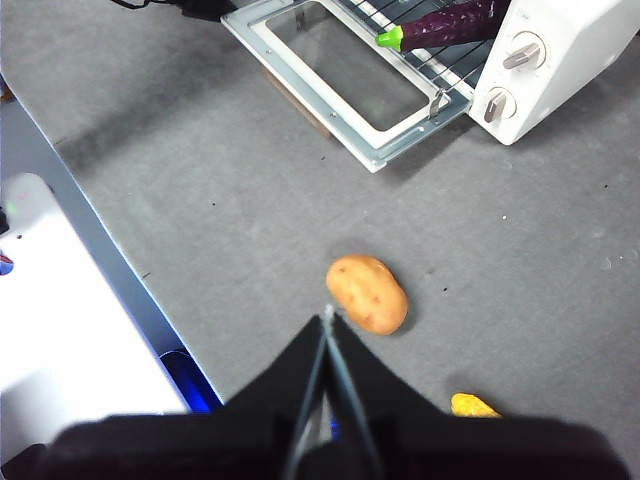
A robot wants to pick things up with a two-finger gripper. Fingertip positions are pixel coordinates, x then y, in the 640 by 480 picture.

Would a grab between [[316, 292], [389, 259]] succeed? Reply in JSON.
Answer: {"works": true}

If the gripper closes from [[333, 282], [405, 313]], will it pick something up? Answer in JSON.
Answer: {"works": false, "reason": "slips"}

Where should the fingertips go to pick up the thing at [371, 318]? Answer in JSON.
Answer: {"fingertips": [[336, 317], [397, 273]]}

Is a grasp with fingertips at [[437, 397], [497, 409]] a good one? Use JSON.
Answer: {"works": true}

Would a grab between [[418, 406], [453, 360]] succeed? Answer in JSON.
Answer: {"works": false, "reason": "misses"}

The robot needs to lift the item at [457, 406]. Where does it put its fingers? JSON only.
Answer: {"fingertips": [[465, 384], [468, 423]]}

